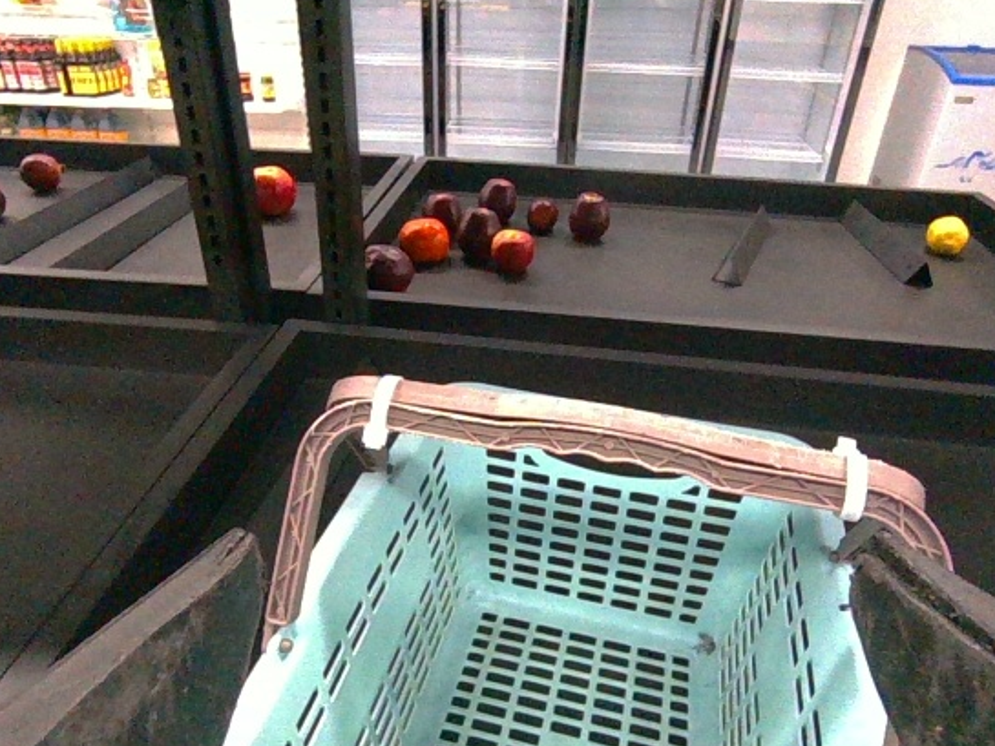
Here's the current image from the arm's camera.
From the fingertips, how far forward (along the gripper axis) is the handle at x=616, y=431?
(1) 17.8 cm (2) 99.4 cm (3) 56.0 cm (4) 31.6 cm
(1) 17.8 cm
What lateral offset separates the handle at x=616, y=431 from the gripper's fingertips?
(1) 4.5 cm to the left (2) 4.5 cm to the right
(2) 4.5 cm to the right
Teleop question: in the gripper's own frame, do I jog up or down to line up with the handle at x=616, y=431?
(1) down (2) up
(1) down
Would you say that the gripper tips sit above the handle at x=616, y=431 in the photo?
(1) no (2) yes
(1) no
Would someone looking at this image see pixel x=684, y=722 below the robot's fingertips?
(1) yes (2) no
(1) yes
